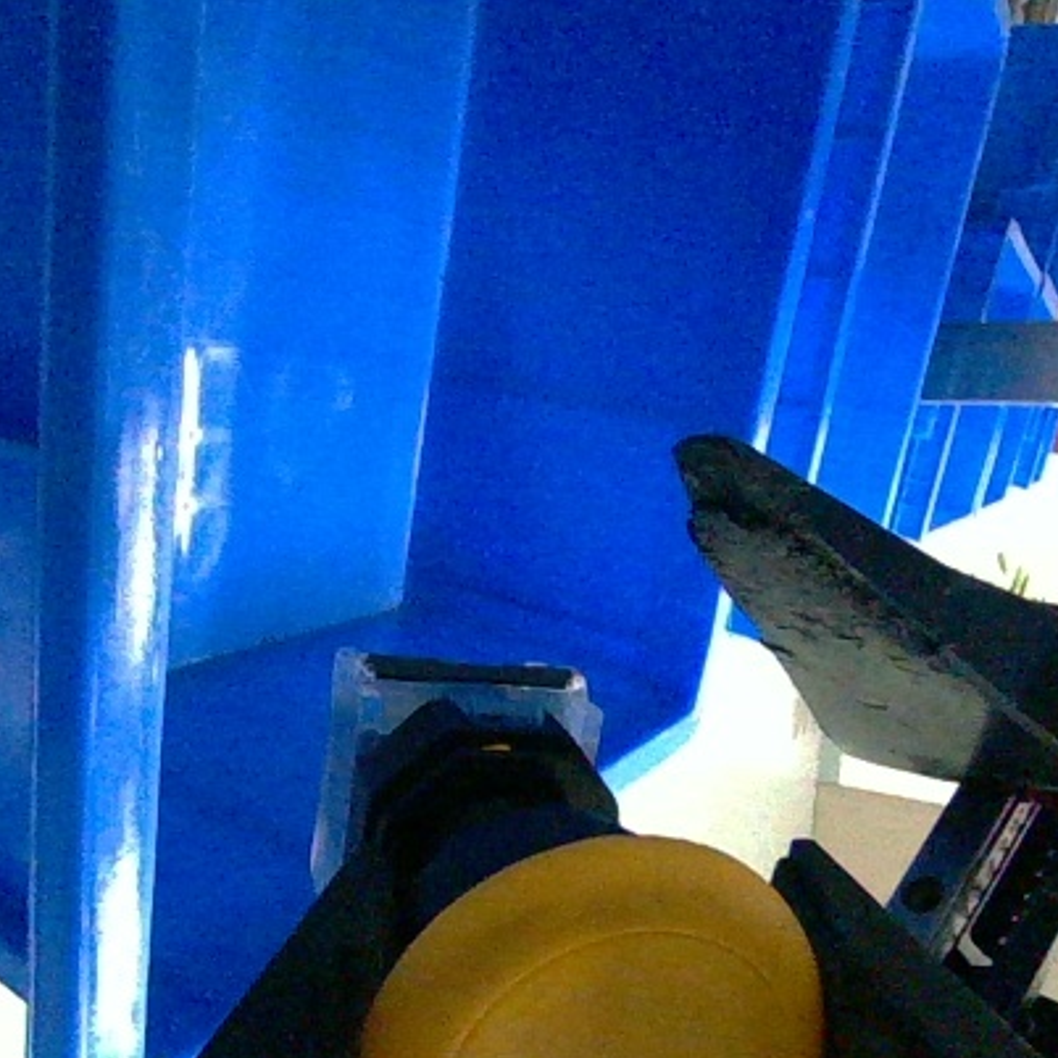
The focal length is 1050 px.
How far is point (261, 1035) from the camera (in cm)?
7.2
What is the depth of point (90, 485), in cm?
15.6
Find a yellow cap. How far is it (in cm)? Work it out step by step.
Position in the image: (590, 1051)
Opposite edges: (361, 1048), (819, 1048)
Apparent size = 819 - 361 = 458 px
Real size ~ 3.6 cm
Distance from the camera = focal length * real size / apparent size = 1050 * 3.6 / 458 = 8.3 cm
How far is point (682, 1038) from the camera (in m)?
0.079
